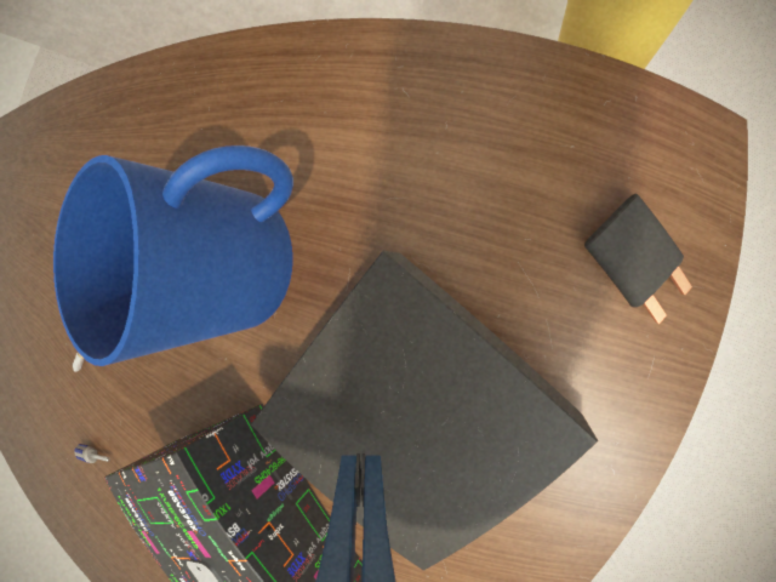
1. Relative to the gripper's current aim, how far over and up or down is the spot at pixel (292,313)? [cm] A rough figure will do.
The offset is 4 cm left and 4 cm up.
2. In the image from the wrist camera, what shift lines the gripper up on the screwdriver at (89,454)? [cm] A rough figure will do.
The offset is 35 cm left and 17 cm down.
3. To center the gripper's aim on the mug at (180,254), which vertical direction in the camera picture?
That's a move up.
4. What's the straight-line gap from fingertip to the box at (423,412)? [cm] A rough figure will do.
Looks like 4 cm.
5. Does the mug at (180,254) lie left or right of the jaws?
Left, no doubt.
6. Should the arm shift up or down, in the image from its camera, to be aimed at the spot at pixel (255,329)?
Camera frame says up.
